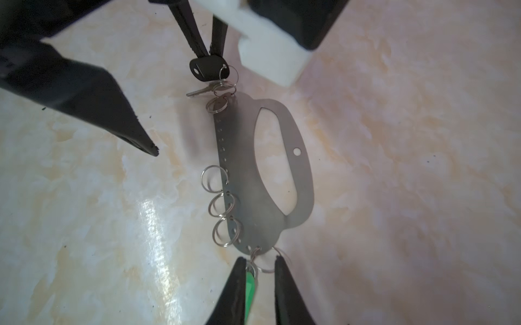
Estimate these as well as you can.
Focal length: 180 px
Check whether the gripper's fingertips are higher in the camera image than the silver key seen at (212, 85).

no

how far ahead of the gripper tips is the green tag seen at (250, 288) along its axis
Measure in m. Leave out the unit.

0.023

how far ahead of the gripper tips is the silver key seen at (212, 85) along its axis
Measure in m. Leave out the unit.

0.156

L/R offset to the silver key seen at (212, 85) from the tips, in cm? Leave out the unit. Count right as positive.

-4.9

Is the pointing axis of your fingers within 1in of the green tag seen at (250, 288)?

no

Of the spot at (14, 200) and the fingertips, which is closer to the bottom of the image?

the fingertips

